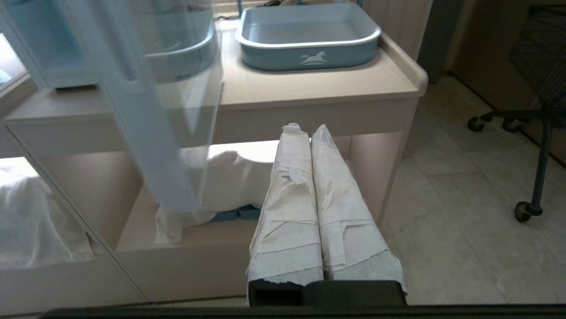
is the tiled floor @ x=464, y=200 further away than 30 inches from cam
yep
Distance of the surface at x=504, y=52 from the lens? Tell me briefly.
The distance between the lens and the surface at x=504, y=52 is 74.3 inches.
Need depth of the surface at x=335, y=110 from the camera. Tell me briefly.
Looking through the camera, the surface at x=335, y=110 is about 23.3 inches away.
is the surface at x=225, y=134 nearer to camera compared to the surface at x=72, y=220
yep
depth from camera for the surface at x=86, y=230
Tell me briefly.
The distance between the lens and the surface at x=86, y=230 is 31.8 inches.
